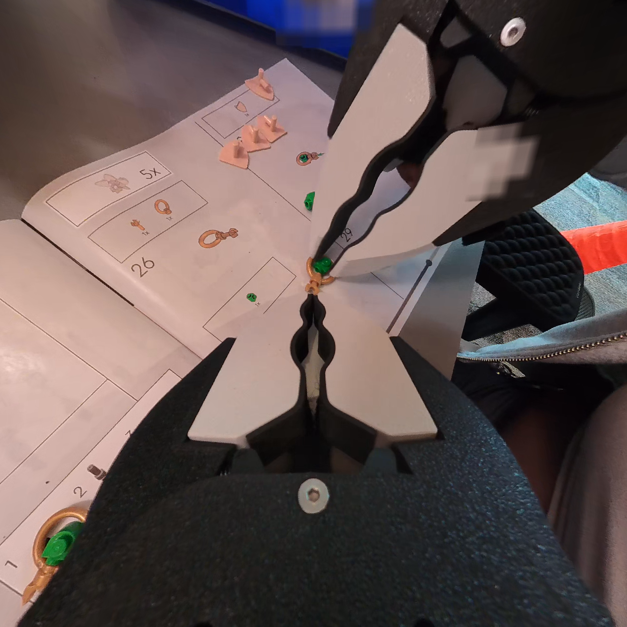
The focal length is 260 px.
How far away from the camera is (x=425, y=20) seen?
0.287 ft

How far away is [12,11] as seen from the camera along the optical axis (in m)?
0.140

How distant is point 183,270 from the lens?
0.435 feet

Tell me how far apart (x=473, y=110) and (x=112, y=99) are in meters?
0.183

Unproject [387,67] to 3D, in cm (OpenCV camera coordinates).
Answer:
(2.7, -9.0, 9.7)

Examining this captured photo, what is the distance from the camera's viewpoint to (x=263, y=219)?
15.4 centimetres

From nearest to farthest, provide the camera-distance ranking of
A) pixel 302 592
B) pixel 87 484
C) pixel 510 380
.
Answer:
pixel 302 592 → pixel 87 484 → pixel 510 380

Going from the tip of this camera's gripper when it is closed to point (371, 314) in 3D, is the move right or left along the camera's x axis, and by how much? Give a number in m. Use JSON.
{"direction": "right", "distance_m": 0.035}

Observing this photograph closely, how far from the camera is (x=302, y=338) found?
10.0cm

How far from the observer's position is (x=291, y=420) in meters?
0.069

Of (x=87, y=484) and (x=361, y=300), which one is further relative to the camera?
(x=361, y=300)

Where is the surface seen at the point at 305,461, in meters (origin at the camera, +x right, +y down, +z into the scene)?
(-0.004, 0.071, 0.126)

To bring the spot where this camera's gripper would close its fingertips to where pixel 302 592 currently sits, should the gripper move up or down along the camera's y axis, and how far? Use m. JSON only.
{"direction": "down", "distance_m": 0.050}

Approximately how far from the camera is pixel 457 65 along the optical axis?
0.102 meters

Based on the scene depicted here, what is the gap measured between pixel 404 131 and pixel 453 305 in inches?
4.69

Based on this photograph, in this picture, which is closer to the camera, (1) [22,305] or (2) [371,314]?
(1) [22,305]

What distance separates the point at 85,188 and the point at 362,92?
0.134 m

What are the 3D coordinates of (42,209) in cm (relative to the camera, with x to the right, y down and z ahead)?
(-12.4, -4.8, 12.0)

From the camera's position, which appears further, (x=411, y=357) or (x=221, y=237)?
(x=221, y=237)

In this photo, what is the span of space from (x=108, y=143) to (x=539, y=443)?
33.3 centimetres

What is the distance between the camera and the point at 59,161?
129 millimetres

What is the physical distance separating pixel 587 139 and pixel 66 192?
206mm

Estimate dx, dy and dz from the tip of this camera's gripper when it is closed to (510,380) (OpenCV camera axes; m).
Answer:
(0.204, 0.079, 0.129)

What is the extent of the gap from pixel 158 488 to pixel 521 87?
0.490ft

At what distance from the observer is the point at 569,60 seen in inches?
2.96

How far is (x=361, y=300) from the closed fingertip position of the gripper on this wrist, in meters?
0.033

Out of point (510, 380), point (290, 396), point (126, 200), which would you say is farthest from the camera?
point (510, 380)
